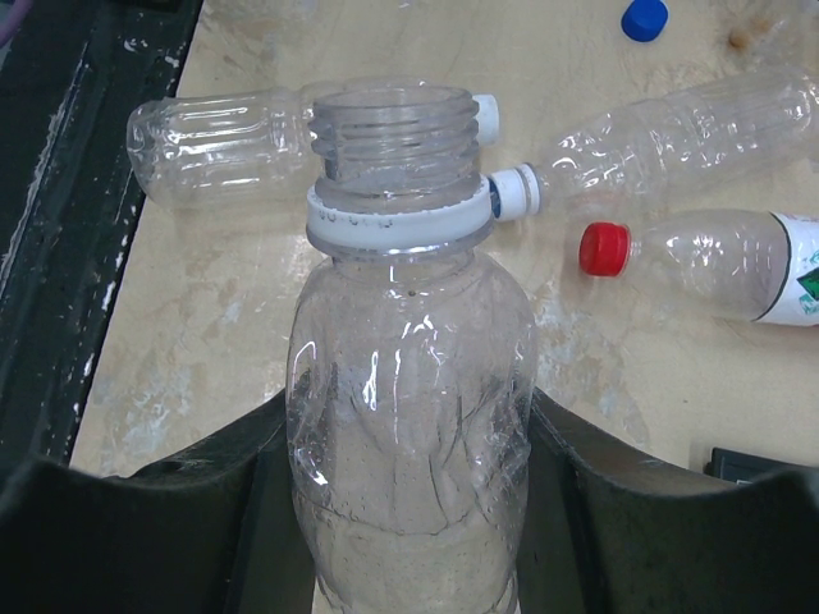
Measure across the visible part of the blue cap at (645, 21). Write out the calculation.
True span ~ 3.0 cm
Edge pixels: (622, 21), (666, 21)
Span in the image = 666 - 622 = 44 px
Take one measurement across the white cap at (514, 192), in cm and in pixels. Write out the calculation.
True span ~ 2.8 cm
Edge pixels: (509, 169), (521, 216)
Span in the image = sqrt((521 - 509)**2 + (216 - 169)**2) = 49 px
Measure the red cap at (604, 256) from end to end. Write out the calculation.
True span ~ 3.0 cm
Edge pixels: (604, 223), (604, 275)
Span in the image = 275 - 223 = 52 px
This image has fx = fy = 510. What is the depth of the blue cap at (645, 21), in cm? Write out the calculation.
Depth = focal length * true span / span in the image = 510 * 3.0 / 44 = 34.8 cm
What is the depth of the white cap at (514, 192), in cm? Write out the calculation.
Depth = focal length * true span / span in the image = 510 * 2.8 / 49 = 29.1 cm
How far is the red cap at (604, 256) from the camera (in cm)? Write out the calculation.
Depth = focal length * true span / span in the image = 510 * 3.0 / 52 = 29.4 cm
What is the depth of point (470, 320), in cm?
9.6
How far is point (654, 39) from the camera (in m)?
0.368
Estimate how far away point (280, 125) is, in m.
0.282
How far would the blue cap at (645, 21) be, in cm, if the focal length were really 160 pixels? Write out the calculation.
Depth = focal length * true span / span in the image = 160 * 3.0 / 44 = 10.9 cm
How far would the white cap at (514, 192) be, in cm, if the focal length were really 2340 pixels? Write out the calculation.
Depth = focal length * true span / span in the image = 2340 * 2.8 / 49 = 133.7 cm
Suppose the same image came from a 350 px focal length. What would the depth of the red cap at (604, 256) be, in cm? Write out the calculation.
Depth = focal length * true span / span in the image = 350 * 3.0 / 52 = 20.2 cm
